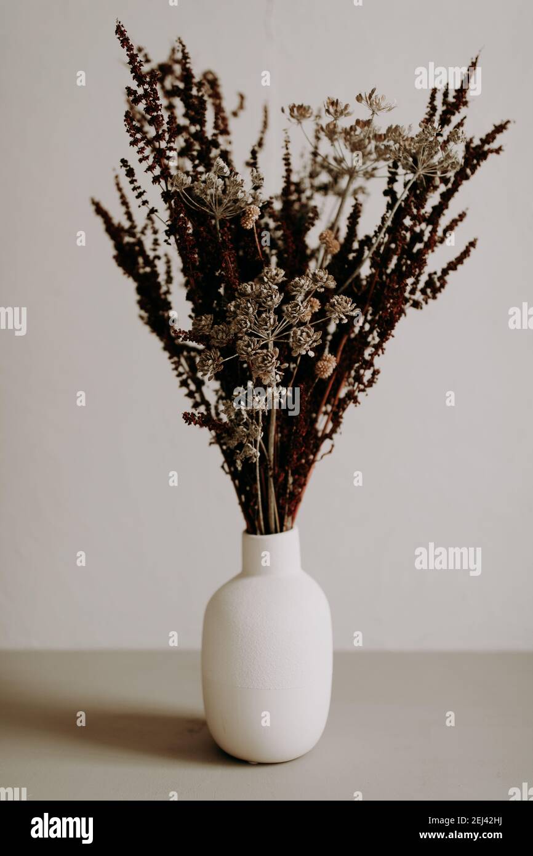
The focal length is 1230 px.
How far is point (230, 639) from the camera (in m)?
1.076
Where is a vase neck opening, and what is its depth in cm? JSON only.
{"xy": [271, 554], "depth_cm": 109.8}
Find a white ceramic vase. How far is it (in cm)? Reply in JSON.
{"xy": [267, 655], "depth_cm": 106.9}
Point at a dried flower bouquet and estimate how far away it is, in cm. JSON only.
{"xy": [278, 262], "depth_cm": 110.3}
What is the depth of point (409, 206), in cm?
105.5
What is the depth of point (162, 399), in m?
1.395
